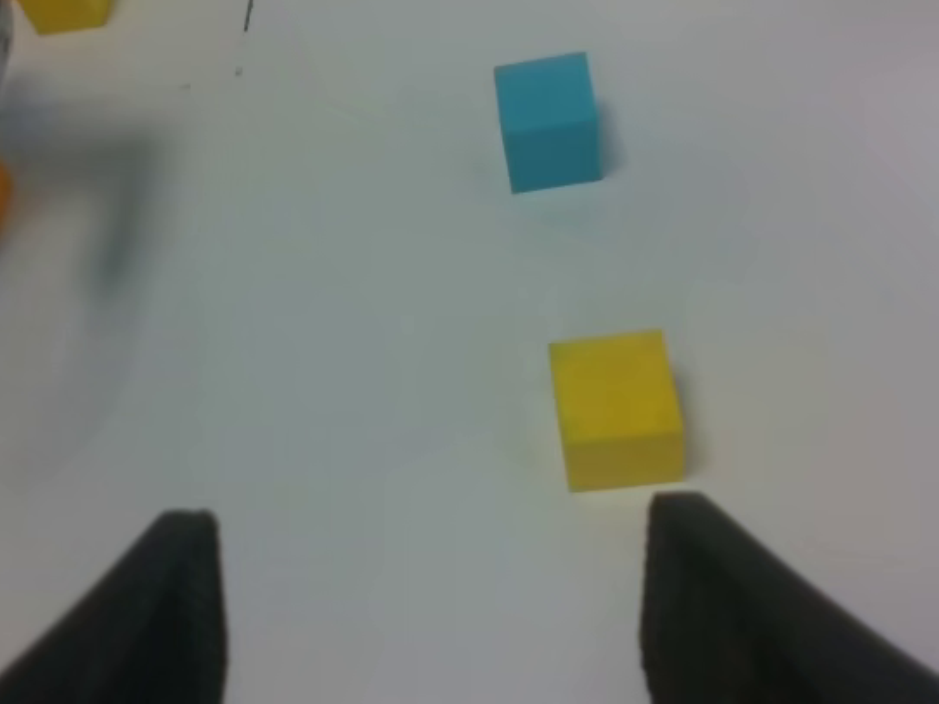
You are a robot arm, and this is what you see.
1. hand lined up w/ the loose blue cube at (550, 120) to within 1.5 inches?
nope
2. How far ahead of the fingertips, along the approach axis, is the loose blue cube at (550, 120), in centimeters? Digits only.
32.6
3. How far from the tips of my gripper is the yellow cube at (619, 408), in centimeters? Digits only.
24.7
